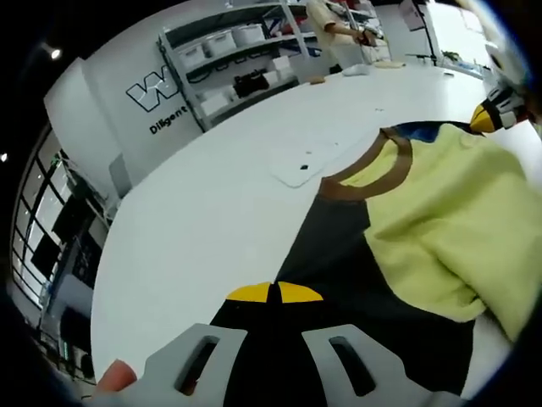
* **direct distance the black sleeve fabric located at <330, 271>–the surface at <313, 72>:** 2209 mm
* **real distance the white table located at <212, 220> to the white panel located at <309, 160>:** 147 mm
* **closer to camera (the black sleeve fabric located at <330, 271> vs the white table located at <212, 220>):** the black sleeve fabric
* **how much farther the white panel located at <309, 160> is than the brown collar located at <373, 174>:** 68 mm
